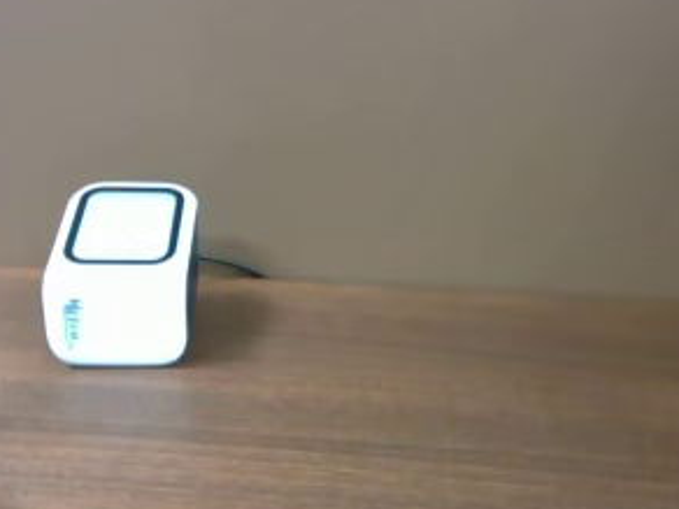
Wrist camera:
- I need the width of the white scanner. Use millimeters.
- 93 mm.
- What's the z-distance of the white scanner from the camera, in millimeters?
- 476 mm.
